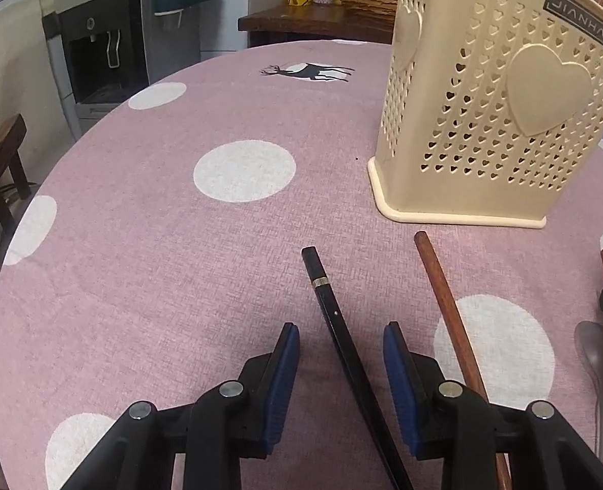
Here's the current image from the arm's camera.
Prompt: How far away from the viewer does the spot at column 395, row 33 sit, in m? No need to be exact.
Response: 0.13 m

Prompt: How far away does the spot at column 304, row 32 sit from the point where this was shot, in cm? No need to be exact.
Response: 63 cm

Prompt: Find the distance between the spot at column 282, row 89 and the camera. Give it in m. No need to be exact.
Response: 0.29 m

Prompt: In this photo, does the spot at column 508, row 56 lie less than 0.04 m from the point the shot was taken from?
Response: no

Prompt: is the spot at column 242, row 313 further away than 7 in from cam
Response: no

